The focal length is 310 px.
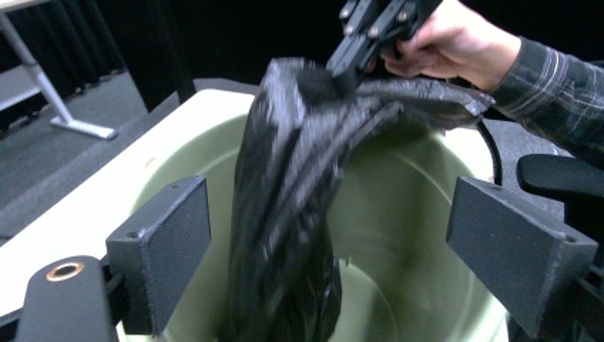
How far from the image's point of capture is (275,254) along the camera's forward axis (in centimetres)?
15.3

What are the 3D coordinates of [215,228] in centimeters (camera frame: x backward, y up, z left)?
(-25.2, -4.7, 7.1)

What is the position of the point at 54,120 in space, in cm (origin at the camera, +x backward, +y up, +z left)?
(-188.9, 31.3, 152.4)

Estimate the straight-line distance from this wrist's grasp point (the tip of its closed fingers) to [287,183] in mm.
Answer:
52

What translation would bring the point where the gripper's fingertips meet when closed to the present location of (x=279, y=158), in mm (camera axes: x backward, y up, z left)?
(-53, 14, 21)

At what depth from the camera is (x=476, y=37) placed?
0.915 feet

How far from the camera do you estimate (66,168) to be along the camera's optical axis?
5.159 ft

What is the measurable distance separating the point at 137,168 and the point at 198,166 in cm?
34.7

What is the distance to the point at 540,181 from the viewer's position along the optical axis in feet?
1.453

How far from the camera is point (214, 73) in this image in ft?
5.379

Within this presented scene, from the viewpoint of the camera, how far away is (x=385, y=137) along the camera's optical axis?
0.238m

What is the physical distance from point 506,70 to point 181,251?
34.7 centimetres

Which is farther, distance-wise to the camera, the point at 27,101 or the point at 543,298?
the point at 27,101

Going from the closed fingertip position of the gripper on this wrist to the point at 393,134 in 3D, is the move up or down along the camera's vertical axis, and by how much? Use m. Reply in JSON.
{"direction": "up", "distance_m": 0.035}

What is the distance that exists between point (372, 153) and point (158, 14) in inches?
60.15

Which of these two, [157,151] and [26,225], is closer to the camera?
[157,151]

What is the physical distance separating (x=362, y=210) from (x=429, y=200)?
0.066 m

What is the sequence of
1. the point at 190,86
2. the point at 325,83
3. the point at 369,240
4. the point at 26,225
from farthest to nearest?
the point at 190,86
the point at 26,225
the point at 369,240
the point at 325,83

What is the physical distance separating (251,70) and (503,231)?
154.6 centimetres

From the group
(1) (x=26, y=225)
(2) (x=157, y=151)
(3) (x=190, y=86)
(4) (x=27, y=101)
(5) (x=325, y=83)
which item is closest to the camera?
(5) (x=325, y=83)

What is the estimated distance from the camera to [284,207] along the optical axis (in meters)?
0.157

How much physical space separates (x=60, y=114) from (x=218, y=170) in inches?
82.47

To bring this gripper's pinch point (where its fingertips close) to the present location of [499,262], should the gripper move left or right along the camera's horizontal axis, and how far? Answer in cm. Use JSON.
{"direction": "right", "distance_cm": 4.1}

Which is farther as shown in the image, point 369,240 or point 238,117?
point 369,240

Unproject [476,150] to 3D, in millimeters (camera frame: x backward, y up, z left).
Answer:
(-490, 33, -278)

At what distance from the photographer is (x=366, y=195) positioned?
0.878 feet

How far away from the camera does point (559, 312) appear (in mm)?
66
